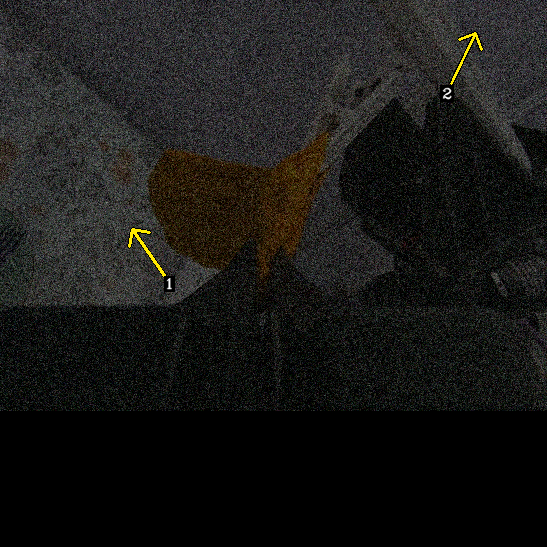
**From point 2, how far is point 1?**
around 59.9 cm

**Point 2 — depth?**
around 49.7 cm

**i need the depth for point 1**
around 52.0 cm

